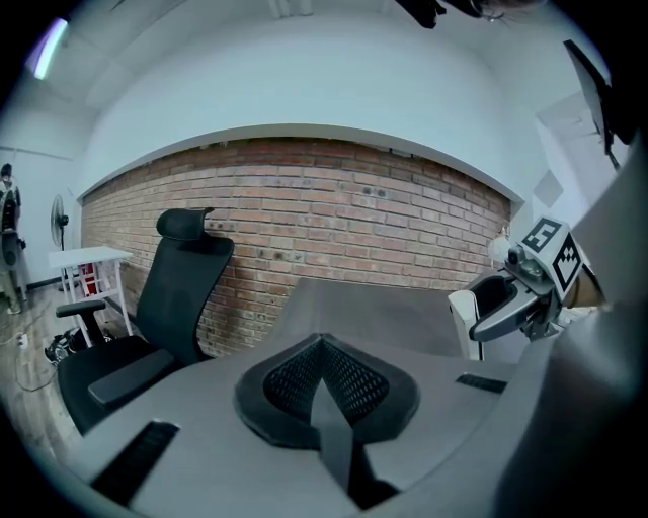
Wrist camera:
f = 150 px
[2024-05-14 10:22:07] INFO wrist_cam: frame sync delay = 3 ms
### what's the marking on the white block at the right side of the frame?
It has black and white square fiducial-style markers on its faces.

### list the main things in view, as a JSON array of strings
["office chair", "brick wall", "desk", "small white table", "standing fan", "robot gripper", "ceiling light"]

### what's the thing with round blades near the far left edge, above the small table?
a standing fan

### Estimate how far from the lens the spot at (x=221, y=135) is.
54.4 cm

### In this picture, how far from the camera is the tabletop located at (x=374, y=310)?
44.2 cm

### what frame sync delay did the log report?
3 ms

